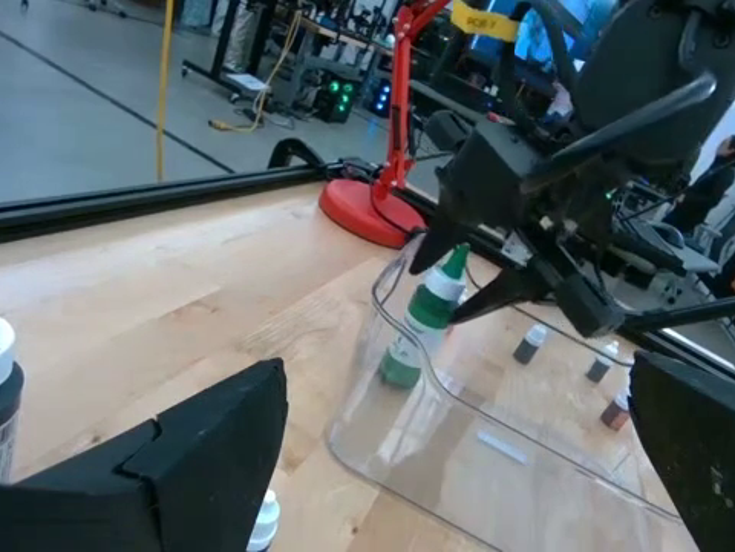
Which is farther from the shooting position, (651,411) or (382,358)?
(382,358)

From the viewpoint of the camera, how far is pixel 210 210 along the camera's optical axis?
50.9cm

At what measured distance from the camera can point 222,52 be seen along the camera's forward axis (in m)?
4.150

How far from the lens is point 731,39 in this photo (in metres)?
0.187

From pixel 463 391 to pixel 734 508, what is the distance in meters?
0.342

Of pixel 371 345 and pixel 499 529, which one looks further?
pixel 371 345

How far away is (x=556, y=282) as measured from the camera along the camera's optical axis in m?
0.278

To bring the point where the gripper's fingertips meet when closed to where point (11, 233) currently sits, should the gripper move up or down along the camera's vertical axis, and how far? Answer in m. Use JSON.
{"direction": "up", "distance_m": 0.049}

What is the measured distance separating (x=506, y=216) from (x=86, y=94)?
337.9 cm

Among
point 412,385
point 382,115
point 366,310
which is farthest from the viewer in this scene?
point 382,115

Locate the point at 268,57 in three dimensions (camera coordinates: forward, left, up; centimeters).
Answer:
(428.0, 82.5, 184.6)

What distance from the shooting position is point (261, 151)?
3372 millimetres

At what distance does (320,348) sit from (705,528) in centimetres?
32.0

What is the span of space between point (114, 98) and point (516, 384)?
11.035 feet

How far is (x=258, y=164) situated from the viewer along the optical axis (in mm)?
3112

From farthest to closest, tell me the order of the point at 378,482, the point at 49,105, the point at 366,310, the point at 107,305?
1. the point at 49,105
2. the point at 366,310
3. the point at 107,305
4. the point at 378,482

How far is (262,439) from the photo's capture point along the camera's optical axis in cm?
9.2

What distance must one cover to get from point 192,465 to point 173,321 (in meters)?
0.297

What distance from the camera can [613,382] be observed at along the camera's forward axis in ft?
1.734

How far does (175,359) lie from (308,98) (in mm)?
4297

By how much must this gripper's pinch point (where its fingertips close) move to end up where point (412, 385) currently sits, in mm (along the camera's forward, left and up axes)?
(277, -17, -65)

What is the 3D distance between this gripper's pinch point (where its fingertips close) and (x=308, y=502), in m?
0.191

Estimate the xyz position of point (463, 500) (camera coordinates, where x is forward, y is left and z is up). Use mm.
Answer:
(303, -60, -140)

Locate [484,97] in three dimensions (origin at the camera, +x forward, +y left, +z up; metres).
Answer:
(1.248, -0.301, 0.455)

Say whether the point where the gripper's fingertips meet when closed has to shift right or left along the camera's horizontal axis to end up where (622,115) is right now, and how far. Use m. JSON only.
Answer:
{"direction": "right", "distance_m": 0.089}

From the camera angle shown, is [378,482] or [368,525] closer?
[368,525]

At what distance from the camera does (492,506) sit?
0.307m
